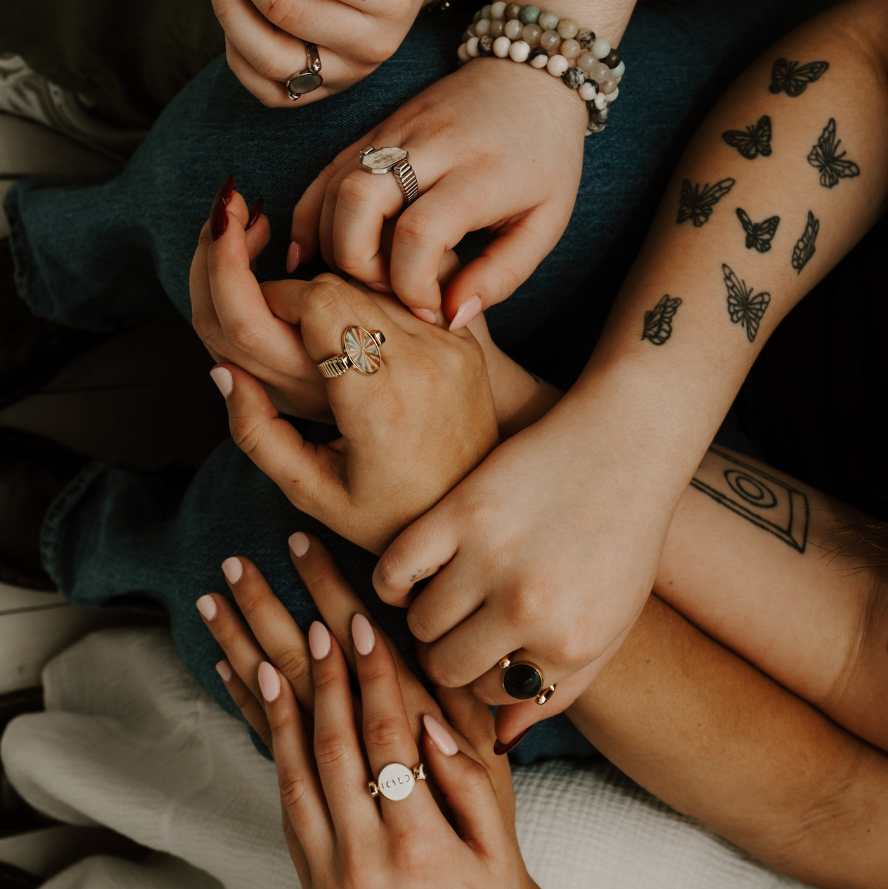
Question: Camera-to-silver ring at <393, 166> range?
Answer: about 26.4 cm

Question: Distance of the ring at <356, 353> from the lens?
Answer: about 26.4 cm

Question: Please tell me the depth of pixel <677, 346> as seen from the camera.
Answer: about 32.4 cm

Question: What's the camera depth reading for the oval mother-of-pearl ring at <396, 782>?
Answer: about 30.1 cm

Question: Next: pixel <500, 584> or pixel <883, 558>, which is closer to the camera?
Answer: pixel <500, 584>

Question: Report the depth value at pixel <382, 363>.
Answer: about 27.0 cm

